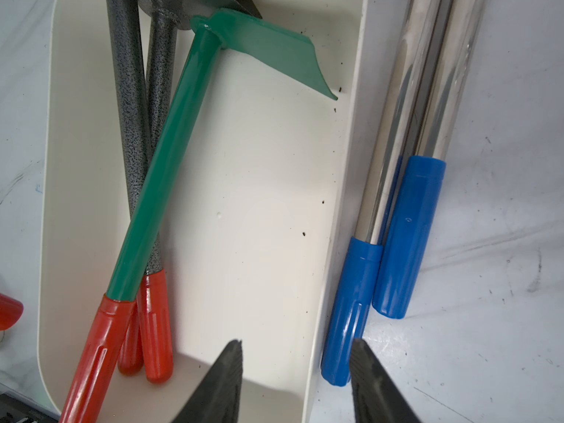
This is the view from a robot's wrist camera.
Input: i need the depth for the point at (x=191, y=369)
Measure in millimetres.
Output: 266 mm
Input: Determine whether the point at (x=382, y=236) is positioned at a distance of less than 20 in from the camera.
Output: Yes
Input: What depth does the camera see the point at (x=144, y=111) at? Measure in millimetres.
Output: 230 mm
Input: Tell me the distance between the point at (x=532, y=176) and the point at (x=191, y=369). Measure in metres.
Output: 0.337 m
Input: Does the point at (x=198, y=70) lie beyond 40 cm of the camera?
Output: No
